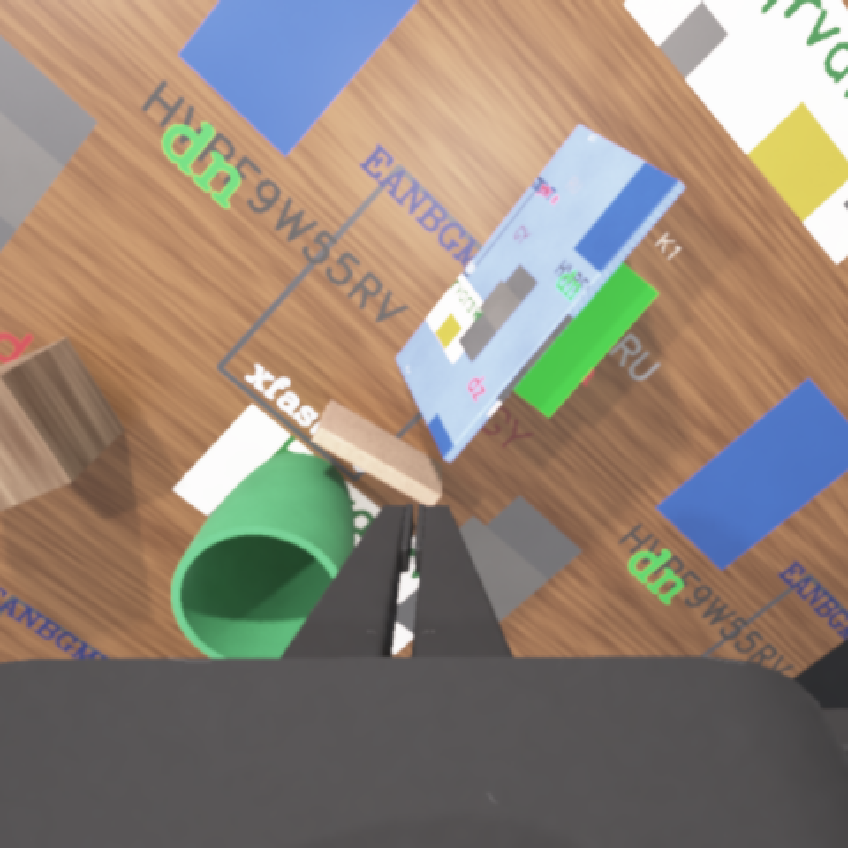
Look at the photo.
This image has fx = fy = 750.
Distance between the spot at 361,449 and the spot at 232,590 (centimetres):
8
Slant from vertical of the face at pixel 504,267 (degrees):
21
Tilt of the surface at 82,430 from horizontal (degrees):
90
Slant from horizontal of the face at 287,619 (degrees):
87
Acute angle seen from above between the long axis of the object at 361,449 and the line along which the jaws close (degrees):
34
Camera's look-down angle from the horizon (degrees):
68
